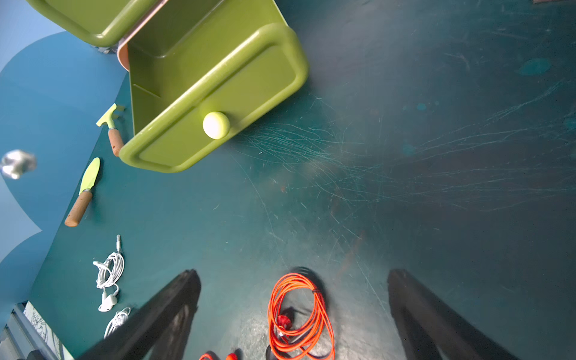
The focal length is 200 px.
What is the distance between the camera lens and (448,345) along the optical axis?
6.4 cm

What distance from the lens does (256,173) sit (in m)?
0.282

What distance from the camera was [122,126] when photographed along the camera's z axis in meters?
0.552

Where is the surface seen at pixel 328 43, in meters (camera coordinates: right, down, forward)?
(0.059, -0.173, 0.296)

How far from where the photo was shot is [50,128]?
550 millimetres

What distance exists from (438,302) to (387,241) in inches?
4.76

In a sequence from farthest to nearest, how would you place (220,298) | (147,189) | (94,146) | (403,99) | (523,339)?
(94,146), (147,189), (220,298), (403,99), (523,339)

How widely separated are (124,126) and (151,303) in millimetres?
634

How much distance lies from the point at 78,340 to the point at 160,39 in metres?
0.485

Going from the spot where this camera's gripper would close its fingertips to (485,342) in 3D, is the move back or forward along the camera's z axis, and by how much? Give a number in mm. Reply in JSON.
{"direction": "back", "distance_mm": 37}

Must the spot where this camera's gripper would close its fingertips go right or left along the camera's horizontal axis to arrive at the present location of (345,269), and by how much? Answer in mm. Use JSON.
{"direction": "right", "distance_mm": 55}

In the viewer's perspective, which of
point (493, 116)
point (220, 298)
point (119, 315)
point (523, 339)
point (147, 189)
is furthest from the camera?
point (147, 189)

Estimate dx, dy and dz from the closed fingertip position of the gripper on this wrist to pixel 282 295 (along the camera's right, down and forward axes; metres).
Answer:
(-0.006, 0.069, 0.112)

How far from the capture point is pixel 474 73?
0.196 metres

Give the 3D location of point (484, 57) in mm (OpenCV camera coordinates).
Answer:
(192, -102, 196)

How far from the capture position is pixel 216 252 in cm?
27.2

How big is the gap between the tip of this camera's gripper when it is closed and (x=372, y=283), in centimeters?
12.3

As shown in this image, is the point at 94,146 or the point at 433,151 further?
the point at 94,146

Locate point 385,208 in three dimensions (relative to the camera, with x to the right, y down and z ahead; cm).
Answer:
(9.5, 3.4, 19.5)

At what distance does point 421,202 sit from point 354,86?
5.80 inches

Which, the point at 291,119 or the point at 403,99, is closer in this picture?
the point at 403,99

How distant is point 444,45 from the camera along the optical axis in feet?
0.714

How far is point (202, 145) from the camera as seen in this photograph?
0.222 m

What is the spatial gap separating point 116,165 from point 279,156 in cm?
46.0

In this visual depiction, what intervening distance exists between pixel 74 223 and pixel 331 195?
569mm

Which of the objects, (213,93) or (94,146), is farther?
(94,146)

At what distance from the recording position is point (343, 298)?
188 millimetres
